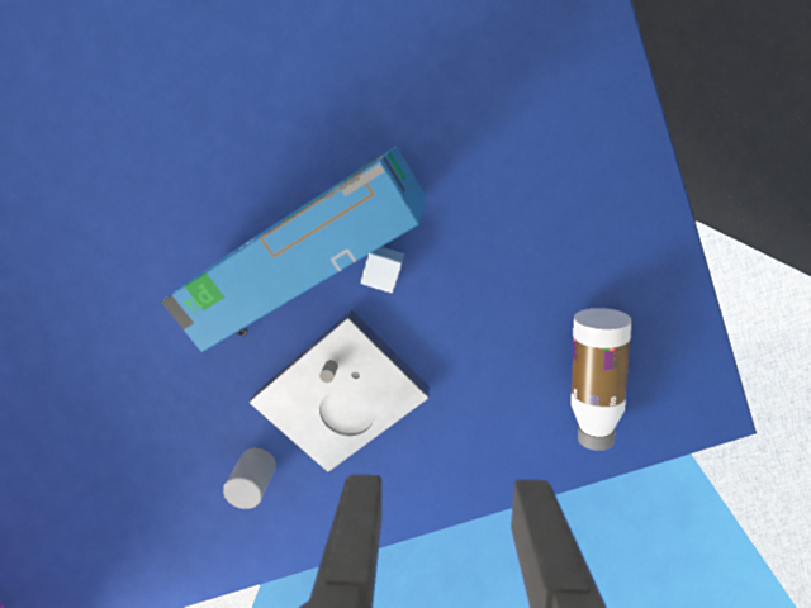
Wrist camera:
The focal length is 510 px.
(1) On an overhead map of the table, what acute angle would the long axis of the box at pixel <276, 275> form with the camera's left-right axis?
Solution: Approximately 32°
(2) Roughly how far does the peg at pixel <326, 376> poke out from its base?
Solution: Approximately 0.02 m
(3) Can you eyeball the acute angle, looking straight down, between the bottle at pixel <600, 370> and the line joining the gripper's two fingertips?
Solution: Approximately 84°
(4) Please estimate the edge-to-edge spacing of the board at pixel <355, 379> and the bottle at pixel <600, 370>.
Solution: Approximately 0.12 m
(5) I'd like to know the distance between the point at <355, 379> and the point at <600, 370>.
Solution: Approximately 0.20 m
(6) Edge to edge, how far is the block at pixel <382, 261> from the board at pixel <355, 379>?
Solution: Approximately 0.04 m
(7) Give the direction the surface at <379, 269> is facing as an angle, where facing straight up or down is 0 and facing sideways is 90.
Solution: Approximately 0°
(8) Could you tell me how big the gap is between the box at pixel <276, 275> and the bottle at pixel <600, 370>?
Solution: Approximately 0.15 m
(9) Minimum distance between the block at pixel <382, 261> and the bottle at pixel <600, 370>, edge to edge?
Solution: Approximately 0.14 m
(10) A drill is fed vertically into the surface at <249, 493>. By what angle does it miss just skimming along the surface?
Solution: Approximately 90°
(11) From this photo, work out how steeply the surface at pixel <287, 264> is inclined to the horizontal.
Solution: Approximately 0°
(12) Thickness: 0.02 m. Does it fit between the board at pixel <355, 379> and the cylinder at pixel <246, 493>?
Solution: Yes
